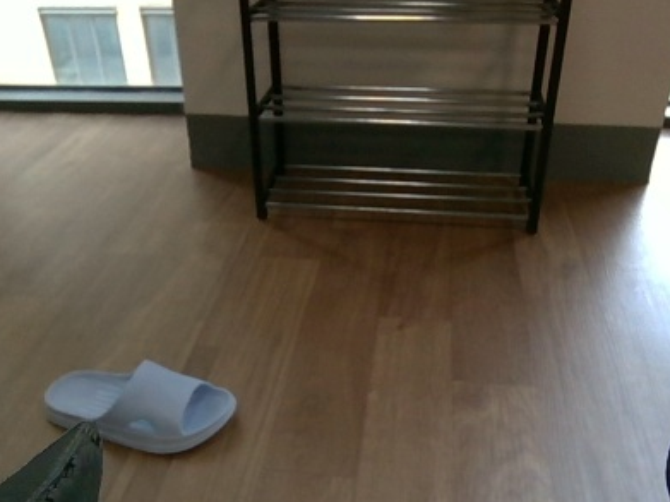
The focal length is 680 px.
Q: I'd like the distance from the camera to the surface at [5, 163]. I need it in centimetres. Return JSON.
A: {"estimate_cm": 154.6}
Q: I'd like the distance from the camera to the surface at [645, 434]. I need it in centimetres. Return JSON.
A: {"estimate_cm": 80.3}
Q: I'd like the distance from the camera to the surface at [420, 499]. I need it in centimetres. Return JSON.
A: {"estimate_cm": 72.8}
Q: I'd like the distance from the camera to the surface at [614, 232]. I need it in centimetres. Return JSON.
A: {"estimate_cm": 127.8}
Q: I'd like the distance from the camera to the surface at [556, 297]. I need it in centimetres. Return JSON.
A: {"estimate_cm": 107.4}
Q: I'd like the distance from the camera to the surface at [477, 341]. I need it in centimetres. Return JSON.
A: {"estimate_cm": 97.0}
